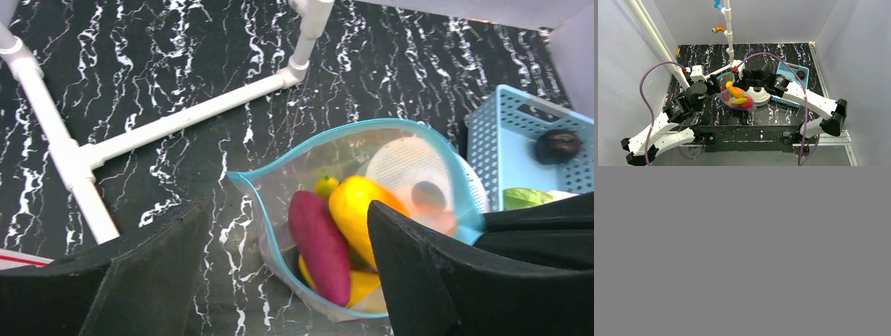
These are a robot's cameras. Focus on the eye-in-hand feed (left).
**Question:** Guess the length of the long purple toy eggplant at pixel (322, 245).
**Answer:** 112 millimetres

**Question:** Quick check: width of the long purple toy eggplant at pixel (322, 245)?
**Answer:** 44 millimetres

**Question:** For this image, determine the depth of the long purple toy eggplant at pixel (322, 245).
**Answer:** 273 millimetres

